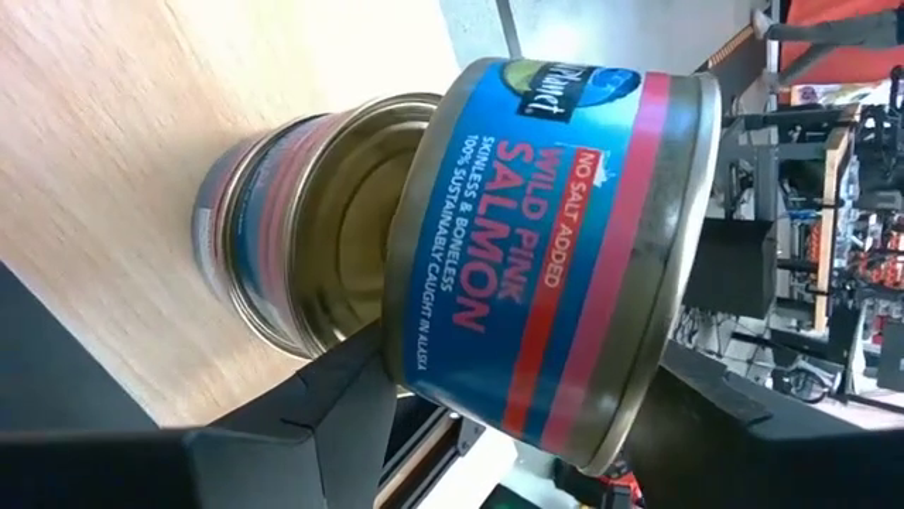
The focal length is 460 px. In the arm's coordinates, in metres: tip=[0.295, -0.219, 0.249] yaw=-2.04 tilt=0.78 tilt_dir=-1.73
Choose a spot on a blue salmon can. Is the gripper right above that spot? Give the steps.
Blue salmon can: pixel (551, 255)
Spot straight below the gripper: (295, 267)
Offset right in the image ≈ -0.021 m (measured parallel to the ground, though from here the point appears right of the landing spot)
Offset up in the image ≈ 0.023 m
Image right, in the arm's axes = (cos(yaw), sin(yaw)) = (cos(-2.04), sin(-2.04)) = (-0.452, -0.892)
Image up, in the arm's axes = (-sin(yaw), cos(yaw)) = (0.892, -0.452)
Move = offset right · image right + offset up · image up = -0.021 · (-0.452, -0.892) + 0.023 · (0.892, -0.452) = (0.030, 0.008) m
Target = tip + move = (0.295, -0.219) + (0.030, 0.008) = (0.325, -0.211) m
Length of the move = √(0.030² + 0.008²) = 0.031 m
Lined up (within 0.02 m)? 0.031 ≥ 0.02, so no
